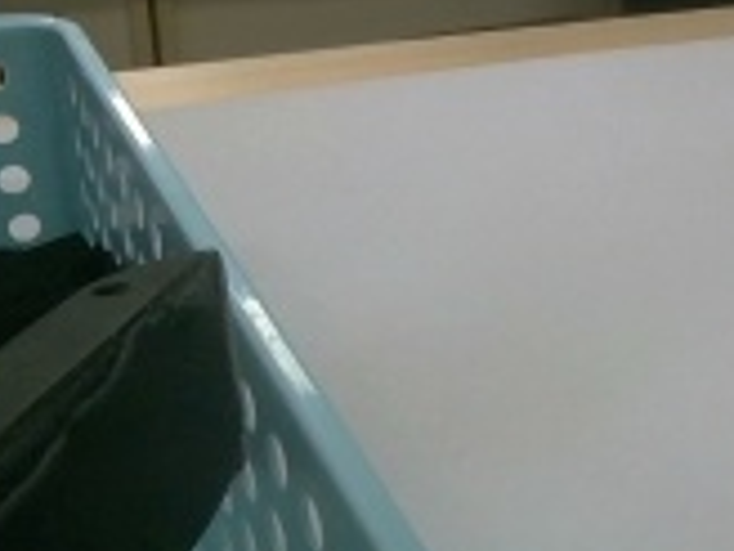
> Depth to pixel (472, 181), please. Measure in centimetres. Answer in JSON.
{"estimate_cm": 39.5}
> Could you tell me how far apart pixel (695, 486) and pixel (516, 64) really are? Measure in centimetres. Answer in JSON.
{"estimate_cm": 29.8}
> Which is further into the scene, pixel (69, 203) or pixel (619, 82)? Answer in JSON.
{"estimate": "pixel (619, 82)"}
